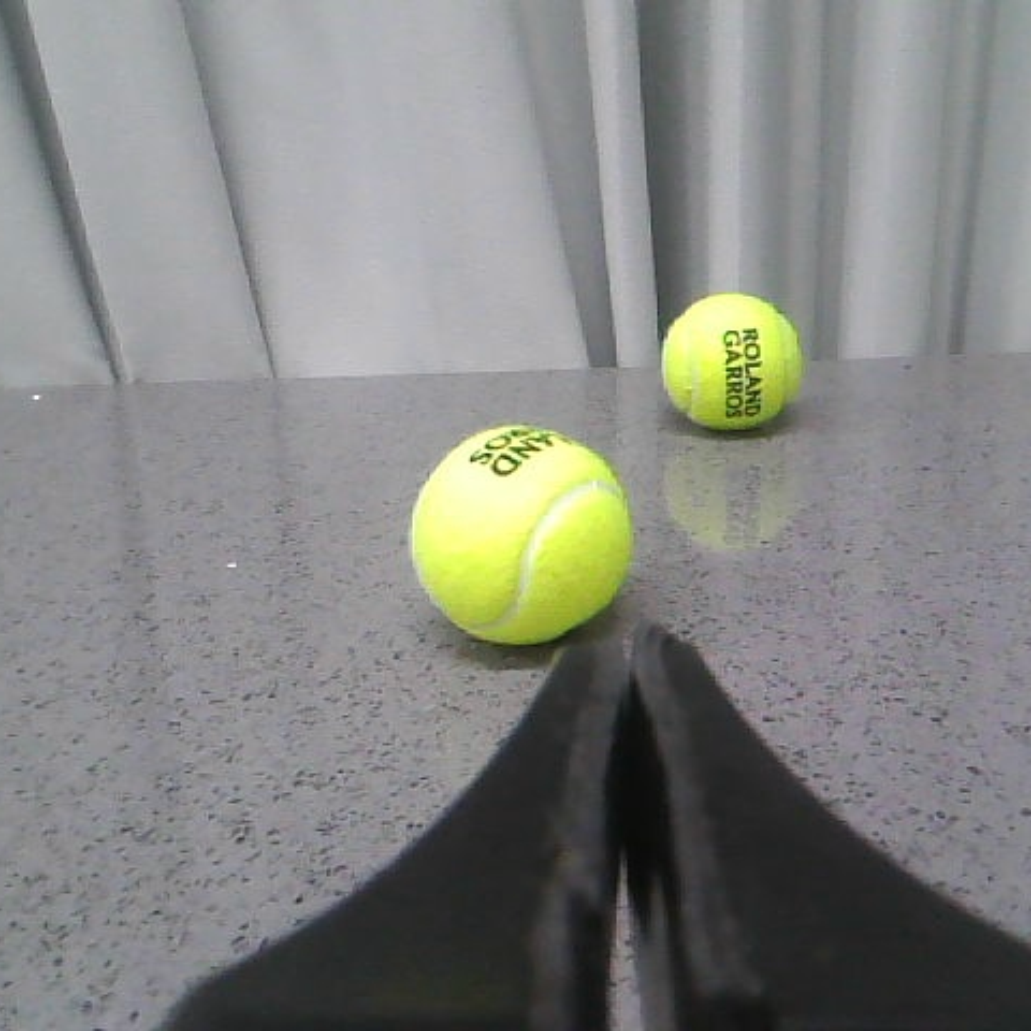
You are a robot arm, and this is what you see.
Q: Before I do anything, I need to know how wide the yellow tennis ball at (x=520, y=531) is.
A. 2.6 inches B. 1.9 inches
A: A.
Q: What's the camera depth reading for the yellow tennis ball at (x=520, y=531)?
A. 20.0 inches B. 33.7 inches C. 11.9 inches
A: C.
